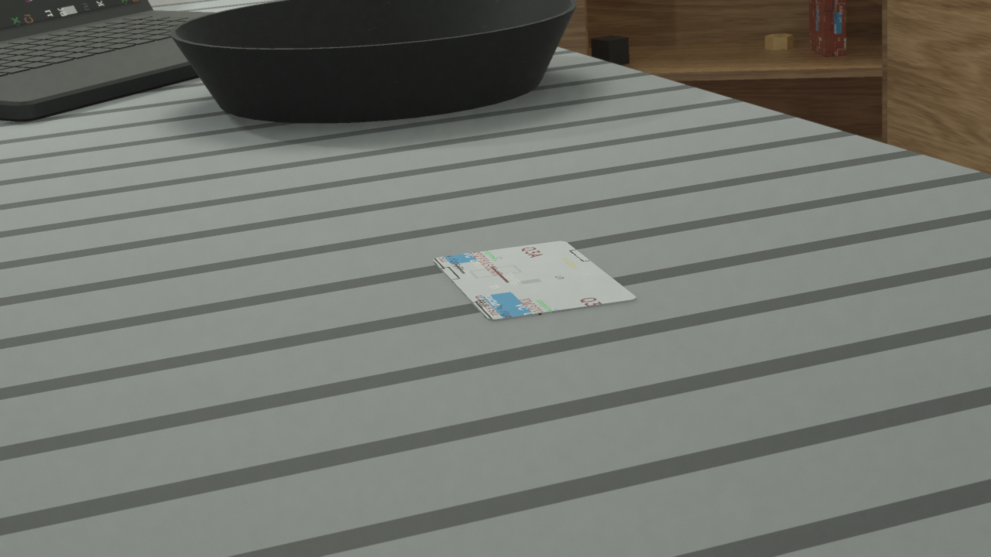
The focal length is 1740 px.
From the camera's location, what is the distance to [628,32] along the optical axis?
2.39 meters

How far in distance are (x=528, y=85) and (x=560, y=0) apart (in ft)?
0.29

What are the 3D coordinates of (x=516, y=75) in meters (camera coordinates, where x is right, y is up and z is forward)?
(0.012, 0.114, 0.975)

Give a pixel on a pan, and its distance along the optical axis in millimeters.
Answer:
(372, 68), 924 millimeters

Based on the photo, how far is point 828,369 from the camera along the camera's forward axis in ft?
1.74

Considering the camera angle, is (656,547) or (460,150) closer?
(656,547)

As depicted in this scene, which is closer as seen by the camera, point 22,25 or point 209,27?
point 209,27

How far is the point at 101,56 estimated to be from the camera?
1.16 m

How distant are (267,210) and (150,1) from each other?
393.5 cm

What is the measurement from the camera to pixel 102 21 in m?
1.34

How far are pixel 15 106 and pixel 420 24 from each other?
0.879 feet

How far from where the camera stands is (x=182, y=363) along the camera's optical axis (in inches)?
22.54

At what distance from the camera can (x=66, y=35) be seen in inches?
50.00

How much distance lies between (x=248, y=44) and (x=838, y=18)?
126.8cm

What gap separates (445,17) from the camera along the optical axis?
1.13 metres

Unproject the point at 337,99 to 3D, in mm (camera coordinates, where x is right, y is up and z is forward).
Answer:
(-86, 97, 940)

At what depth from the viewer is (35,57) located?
3.844 ft

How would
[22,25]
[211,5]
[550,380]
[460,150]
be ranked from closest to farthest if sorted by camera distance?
[550,380] → [460,150] → [22,25] → [211,5]
